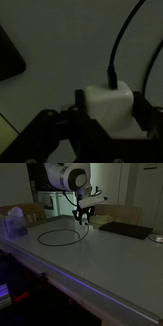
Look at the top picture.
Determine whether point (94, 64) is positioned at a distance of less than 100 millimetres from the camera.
no
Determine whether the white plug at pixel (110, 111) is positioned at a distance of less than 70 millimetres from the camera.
no
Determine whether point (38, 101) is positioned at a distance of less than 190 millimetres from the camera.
no
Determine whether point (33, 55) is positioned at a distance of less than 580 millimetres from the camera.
yes
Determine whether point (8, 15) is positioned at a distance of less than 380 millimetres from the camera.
yes
